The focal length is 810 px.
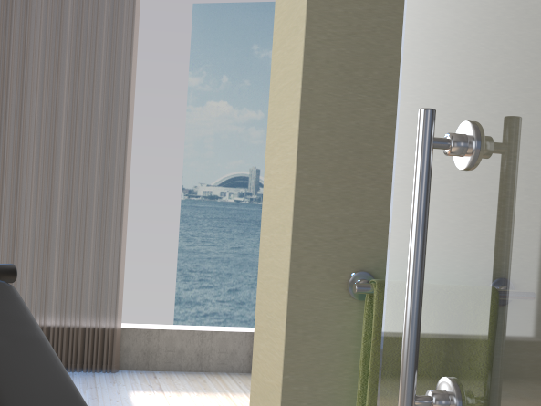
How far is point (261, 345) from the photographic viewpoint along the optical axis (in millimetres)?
1365

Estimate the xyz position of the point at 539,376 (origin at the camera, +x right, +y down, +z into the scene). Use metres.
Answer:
(0.21, 0.13, 0.63)

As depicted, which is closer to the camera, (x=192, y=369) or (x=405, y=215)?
(x=405, y=215)

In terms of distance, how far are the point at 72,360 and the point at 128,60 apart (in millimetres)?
1819

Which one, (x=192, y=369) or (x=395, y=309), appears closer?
(x=395, y=309)

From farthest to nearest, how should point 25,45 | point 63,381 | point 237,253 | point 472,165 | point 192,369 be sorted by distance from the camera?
point 237,253, point 192,369, point 25,45, point 63,381, point 472,165

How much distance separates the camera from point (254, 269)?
35092 millimetres

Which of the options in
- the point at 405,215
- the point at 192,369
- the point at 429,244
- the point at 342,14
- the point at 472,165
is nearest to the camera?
the point at 472,165

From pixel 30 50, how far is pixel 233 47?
31.4 metres

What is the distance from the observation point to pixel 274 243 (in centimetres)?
132

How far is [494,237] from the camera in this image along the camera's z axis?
2.32ft

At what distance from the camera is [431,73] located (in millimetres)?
853

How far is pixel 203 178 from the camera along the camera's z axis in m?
35.8

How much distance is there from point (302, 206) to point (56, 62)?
12.4 ft

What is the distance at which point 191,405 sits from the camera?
4.17 meters

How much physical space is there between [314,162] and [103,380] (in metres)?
3.65

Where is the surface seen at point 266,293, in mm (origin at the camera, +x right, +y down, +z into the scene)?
(-6, 151, 1351)

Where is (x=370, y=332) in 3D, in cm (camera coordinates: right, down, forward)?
(15, 20, 123)

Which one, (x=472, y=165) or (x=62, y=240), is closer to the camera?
(x=472, y=165)

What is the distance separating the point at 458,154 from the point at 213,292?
3514 centimetres

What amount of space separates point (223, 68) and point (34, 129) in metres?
31.4

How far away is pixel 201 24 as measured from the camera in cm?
3598

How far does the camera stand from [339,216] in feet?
4.09
